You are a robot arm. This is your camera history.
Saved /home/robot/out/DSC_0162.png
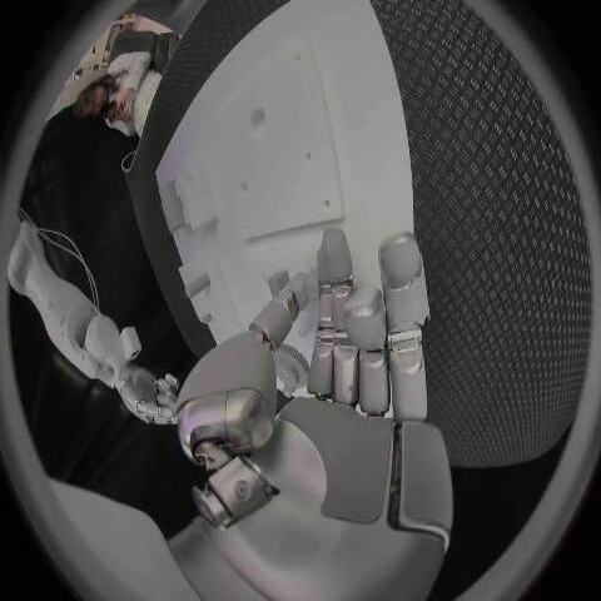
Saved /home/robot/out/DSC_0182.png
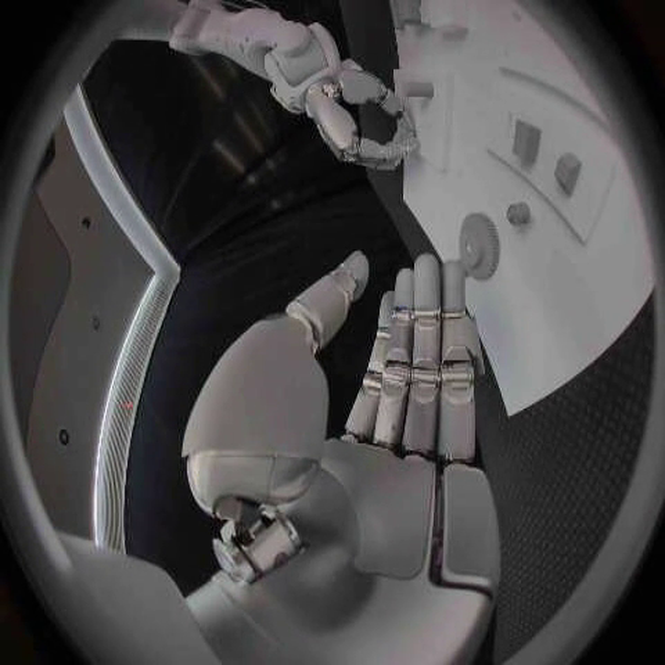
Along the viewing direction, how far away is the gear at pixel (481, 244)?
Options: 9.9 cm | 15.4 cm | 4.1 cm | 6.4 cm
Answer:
15.4 cm
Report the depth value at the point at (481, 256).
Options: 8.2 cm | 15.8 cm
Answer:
15.8 cm
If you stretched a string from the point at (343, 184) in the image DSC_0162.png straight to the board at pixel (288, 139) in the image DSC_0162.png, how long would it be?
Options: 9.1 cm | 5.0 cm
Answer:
5.0 cm
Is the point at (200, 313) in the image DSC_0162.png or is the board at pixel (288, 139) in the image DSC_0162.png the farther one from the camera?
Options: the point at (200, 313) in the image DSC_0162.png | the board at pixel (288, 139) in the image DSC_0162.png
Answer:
the point at (200, 313) in the image DSC_0162.png
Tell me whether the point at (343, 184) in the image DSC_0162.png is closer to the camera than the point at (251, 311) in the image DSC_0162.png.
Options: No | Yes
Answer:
Yes
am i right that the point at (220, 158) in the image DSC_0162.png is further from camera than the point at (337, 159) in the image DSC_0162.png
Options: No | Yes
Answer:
Yes
